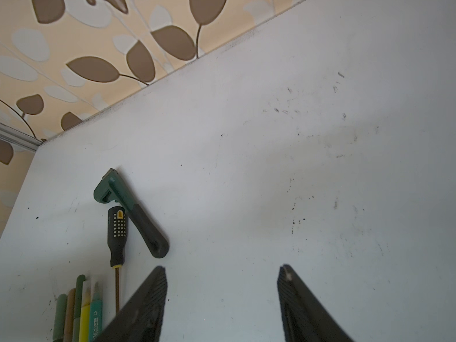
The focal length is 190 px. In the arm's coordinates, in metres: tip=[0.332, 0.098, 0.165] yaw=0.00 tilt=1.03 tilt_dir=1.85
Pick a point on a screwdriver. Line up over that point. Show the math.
Screwdriver: pixel (117, 236)
Spot straight below the gripper: (277, 278)
Gap right in the image: about -0.245 m
Gap up in the image: about 0.059 m
Image right, in the arm's axes = (cos(yaw), sin(yaw)) = (cos(0.00), sin(0.00)) = (1.000, 0.000)
Image up, in the arm's axes = (-sin(yaw), cos(yaw)) = (0.000, 1.000)
Move = gap right * image right + gap up * image up = -0.245 * (1.000, 0.000) + 0.059 * (0.000, 1.000) = (-0.245, 0.059) m
New position = tip + move = (0.332, 0.098) + (-0.245, 0.059) = (0.087, 0.157) m
Distance to move = sqrt((-0.245)^2 + 0.059^2) = 0.252 m
Lined up before the move (within 0.02 m)? 0.252 >= 0.02, so no
